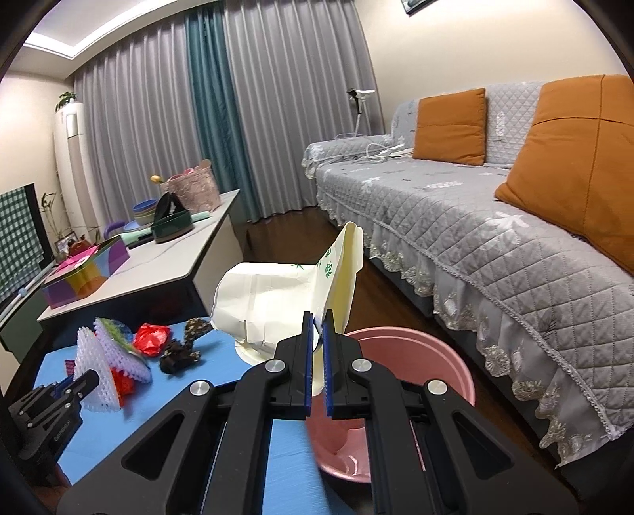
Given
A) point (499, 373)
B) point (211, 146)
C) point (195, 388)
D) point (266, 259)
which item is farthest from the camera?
point (211, 146)

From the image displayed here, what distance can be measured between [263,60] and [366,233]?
1937mm

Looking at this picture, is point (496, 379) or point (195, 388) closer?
point (195, 388)

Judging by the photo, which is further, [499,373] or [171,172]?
[171,172]

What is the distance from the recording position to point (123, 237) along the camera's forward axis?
69.4 centimetres

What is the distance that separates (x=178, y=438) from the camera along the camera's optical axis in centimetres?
4.4

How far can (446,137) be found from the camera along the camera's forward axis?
0.968 metres

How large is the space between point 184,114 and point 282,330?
7.509ft

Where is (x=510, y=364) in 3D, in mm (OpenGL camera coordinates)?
(360, -194, -315)

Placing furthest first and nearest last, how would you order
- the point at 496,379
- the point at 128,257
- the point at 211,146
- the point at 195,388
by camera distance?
the point at 211,146, the point at 128,257, the point at 496,379, the point at 195,388

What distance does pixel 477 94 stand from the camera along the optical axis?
742 mm

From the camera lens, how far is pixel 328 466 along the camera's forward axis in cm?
18.5

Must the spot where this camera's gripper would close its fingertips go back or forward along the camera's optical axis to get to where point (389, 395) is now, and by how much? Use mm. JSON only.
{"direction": "back", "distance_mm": 65}

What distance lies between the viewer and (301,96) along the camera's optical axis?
1826 mm

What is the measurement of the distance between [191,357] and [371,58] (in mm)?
2632

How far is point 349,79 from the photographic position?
182.4 cm

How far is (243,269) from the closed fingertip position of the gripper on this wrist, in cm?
9.7

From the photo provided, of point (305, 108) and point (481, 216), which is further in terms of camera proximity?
point (305, 108)

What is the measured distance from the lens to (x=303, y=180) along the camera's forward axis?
2141mm

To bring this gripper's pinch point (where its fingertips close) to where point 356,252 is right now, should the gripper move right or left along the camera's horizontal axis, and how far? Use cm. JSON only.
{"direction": "right", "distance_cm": 2.1}

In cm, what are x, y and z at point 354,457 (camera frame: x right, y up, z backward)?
(7.6, -40.5, -37.5)

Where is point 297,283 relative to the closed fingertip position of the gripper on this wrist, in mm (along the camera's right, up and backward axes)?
(-16, 18, -62)

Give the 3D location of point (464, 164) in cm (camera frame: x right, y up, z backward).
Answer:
(67.3, 43.6, -90.2)

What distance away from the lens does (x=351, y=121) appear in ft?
6.582

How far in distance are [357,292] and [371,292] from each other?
0.054 meters

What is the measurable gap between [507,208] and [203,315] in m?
0.618

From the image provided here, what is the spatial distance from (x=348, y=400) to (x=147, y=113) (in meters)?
2.538
